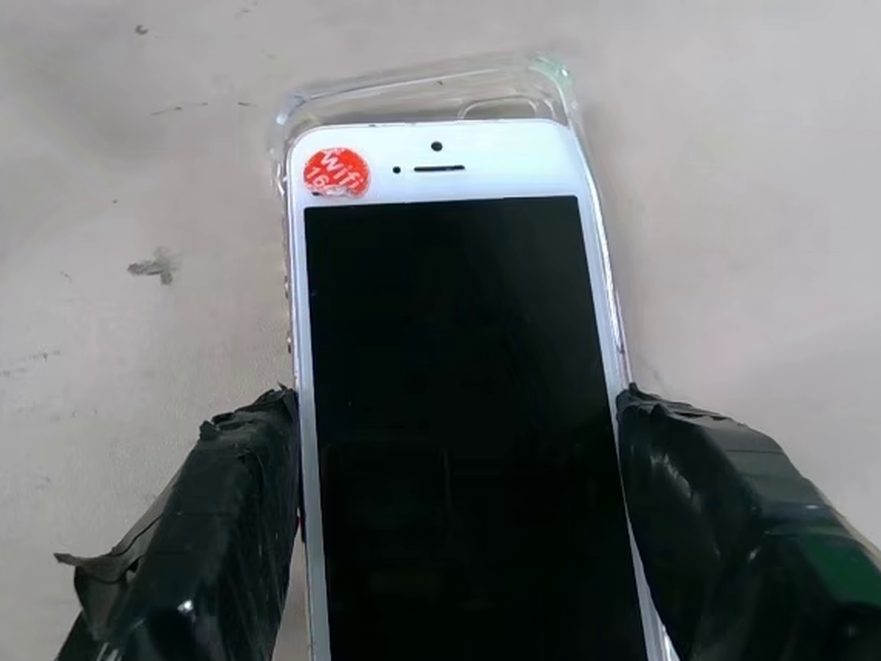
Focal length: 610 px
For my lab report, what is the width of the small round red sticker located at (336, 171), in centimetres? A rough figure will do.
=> 1 centimeter
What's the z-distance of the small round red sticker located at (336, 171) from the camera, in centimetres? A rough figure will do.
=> 11 centimeters
